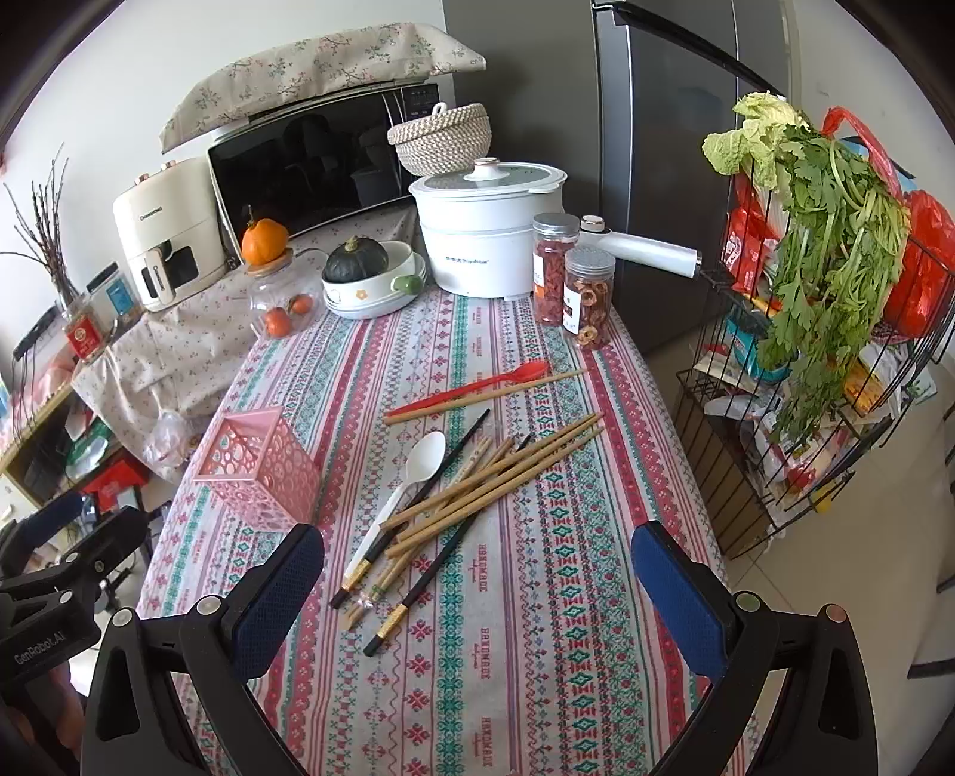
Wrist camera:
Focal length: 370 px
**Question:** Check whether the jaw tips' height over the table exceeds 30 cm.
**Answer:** No.

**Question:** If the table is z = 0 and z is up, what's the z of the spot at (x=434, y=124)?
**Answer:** About 28.3 cm.

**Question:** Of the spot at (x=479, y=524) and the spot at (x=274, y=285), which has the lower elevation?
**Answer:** The spot at (x=479, y=524).

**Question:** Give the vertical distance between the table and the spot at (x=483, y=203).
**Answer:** About 16.8 cm.

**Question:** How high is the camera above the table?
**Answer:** About 28.2 cm.

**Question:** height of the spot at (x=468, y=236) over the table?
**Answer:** About 12.0 cm.

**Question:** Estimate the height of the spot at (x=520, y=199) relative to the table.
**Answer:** About 16.9 cm.

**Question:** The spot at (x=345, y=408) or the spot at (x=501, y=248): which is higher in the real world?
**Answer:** The spot at (x=501, y=248).

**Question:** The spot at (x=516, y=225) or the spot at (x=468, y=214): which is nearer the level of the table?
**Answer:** The spot at (x=516, y=225).

